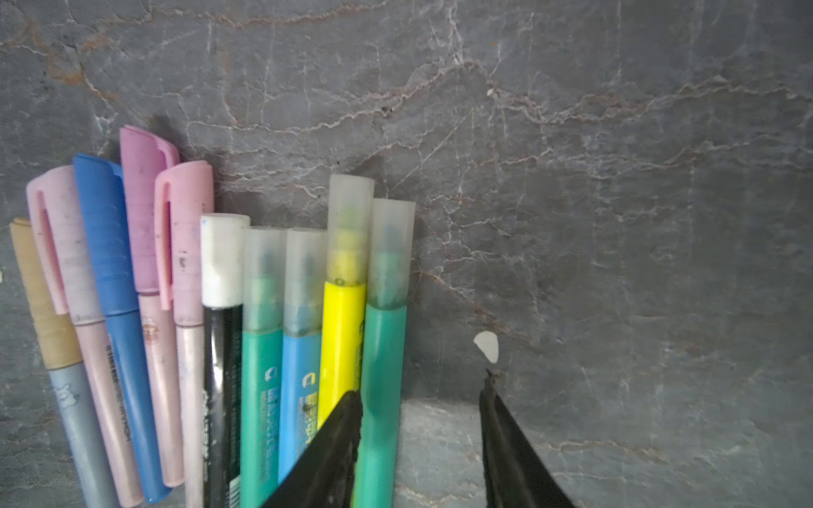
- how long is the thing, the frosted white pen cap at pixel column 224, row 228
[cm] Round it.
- About 3 cm.
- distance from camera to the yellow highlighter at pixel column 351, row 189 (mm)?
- About 97 mm.
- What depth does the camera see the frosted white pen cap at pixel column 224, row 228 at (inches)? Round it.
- About 4 in.
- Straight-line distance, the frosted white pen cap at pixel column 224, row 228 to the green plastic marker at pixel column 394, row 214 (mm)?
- About 60 mm.
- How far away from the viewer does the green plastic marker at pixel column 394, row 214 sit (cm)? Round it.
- About 10 cm.
